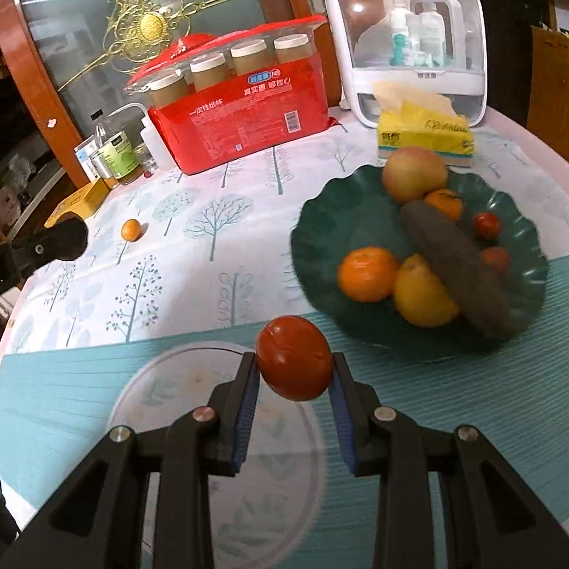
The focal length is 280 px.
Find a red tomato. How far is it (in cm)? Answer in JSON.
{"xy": [294, 357], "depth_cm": 10.1}
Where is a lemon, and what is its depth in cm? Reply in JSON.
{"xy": [423, 292], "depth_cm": 17.0}
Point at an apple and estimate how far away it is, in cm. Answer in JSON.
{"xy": [414, 173], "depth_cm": 23.2}
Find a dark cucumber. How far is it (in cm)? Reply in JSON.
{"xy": [453, 265], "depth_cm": 14.1}
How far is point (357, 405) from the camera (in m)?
0.079
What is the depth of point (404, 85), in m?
0.321
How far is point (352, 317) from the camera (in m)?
0.201
